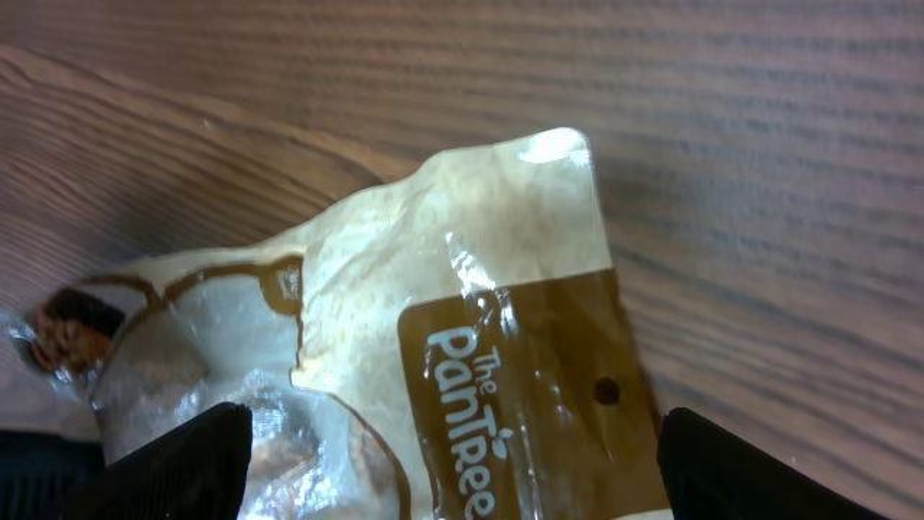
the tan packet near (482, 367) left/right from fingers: 0.7 centimeters right
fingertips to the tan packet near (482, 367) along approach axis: 4.2 centimeters
